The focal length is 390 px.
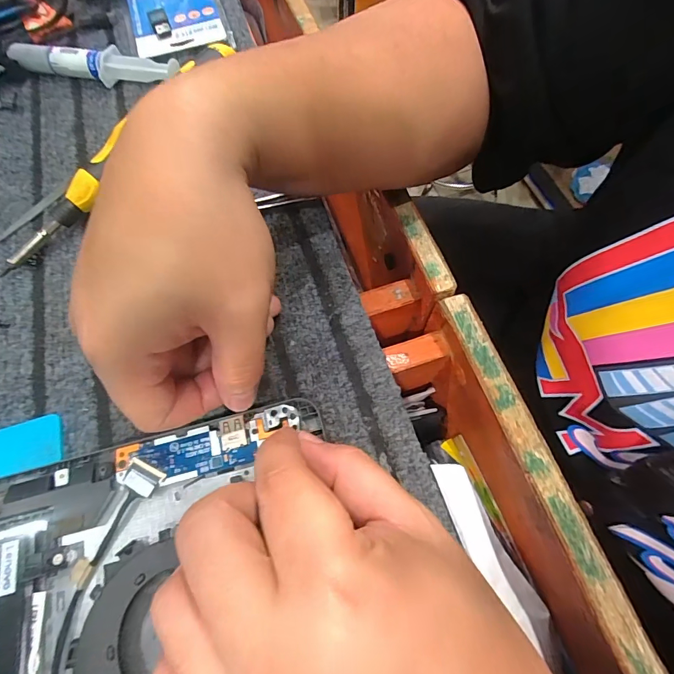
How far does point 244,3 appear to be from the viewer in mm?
514

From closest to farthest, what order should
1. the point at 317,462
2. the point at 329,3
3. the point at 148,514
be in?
the point at 317,462
the point at 148,514
the point at 329,3

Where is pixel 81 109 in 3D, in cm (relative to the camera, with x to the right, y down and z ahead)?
(-21.4, -19.0, 30.2)

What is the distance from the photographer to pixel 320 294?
24.2cm

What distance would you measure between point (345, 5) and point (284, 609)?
1.876 m

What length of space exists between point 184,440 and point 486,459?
0.183 meters

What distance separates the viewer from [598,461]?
271 millimetres

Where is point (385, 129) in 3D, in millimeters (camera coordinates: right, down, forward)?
(25, -109, 199)

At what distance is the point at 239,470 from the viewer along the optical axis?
8.01 inches

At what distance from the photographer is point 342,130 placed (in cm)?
18.7

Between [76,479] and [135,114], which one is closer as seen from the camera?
[135,114]

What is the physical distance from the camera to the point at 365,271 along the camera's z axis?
39.7cm

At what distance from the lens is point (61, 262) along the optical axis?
0.253 metres

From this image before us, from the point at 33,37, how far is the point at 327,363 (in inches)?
16.06

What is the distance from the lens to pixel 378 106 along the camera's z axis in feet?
0.625

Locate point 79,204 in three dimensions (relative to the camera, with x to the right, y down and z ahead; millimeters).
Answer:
(-174, -89, 249)

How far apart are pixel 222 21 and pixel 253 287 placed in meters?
0.327

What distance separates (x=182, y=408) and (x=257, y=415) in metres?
0.039

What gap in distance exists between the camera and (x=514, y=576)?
0.812 feet

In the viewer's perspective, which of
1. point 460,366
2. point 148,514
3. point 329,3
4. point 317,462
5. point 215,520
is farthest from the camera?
point 329,3

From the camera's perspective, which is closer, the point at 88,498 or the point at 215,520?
the point at 215,520

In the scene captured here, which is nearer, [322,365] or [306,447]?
[306,447]

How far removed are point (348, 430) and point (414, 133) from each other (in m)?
0.165
